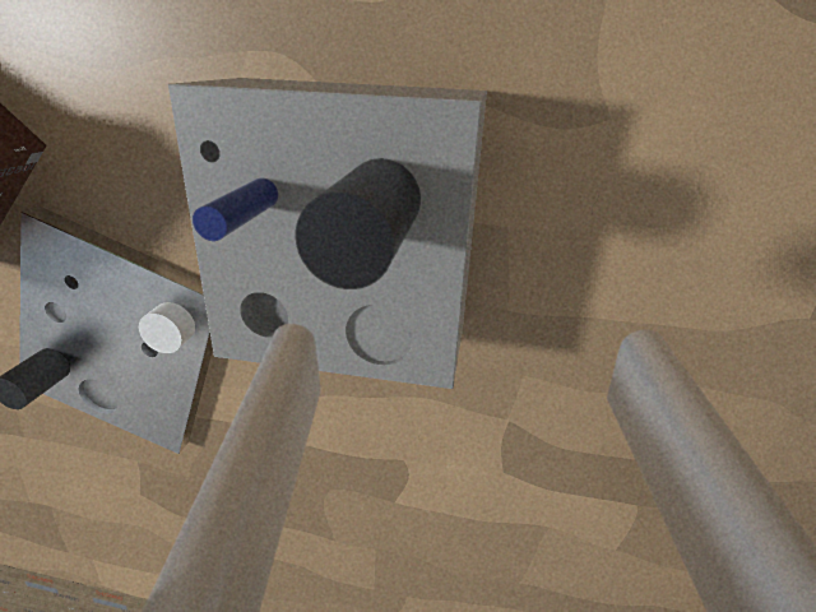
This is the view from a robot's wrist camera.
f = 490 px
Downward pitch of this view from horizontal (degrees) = 61
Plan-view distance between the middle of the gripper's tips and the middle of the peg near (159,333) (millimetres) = 199
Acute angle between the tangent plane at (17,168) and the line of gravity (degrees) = 0
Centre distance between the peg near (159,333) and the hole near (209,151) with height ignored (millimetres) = 131
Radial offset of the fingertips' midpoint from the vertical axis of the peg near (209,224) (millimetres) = 90
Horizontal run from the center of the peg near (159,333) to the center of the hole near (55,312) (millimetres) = 83
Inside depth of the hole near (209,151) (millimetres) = 8
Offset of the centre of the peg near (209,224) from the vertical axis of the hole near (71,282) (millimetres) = 173
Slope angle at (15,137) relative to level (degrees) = 90
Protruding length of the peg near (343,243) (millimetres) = 53
